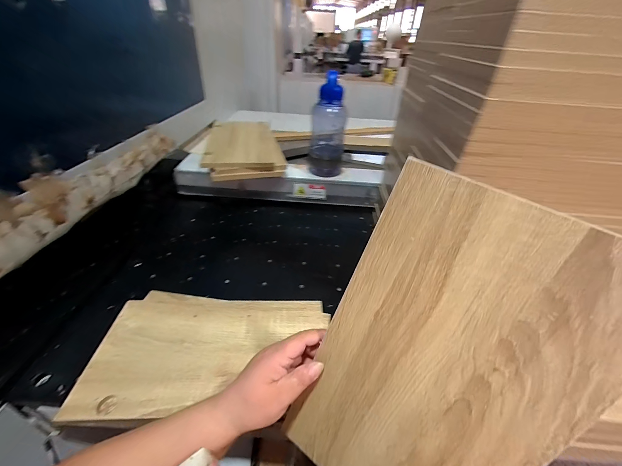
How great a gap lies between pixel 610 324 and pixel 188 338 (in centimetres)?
51.2

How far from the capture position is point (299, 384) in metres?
0.28

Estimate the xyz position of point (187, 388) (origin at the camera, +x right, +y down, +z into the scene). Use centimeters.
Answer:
(-18.1, 22.8, 39.9)

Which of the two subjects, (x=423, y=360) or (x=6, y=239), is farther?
(x=6, y=239)

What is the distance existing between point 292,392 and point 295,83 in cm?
271.8

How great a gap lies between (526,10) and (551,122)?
0.419ft

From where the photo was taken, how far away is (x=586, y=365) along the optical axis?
188 millimetres

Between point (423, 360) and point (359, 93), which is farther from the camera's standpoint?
point (359, 93)

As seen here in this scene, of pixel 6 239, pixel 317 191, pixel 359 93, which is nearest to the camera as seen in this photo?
pixel 6 239

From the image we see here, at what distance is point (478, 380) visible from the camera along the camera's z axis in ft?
0.74

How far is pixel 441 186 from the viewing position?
0.709ft

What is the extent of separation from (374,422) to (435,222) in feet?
0.71

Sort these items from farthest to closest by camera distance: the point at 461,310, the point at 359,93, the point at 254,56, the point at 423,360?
the point at 359,93 → the point at 254,56 → the point at 423,360 → the point at 461,310

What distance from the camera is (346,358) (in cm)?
28.8

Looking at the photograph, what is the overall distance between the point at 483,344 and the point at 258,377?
0.685 ft

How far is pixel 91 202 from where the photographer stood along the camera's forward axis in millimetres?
541

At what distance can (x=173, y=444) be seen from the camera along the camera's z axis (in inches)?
10.20

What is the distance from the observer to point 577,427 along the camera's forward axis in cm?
19.6

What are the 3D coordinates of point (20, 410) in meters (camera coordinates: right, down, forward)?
(-0.451, 0.275, 0.423)

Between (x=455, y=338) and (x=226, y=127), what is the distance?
3.147 feet

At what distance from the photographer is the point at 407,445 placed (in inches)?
10.56

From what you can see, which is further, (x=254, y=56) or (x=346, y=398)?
(x=254, y=56)

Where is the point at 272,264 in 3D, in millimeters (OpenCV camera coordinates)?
(-95, 78, 668)
